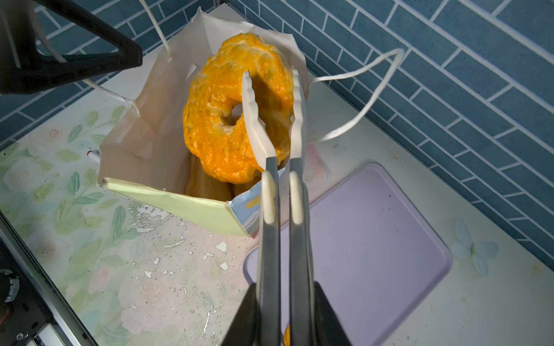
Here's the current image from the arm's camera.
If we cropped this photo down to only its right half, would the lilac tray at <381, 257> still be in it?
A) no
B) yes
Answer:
B)
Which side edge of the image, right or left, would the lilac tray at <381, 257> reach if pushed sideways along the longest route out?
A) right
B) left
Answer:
B)
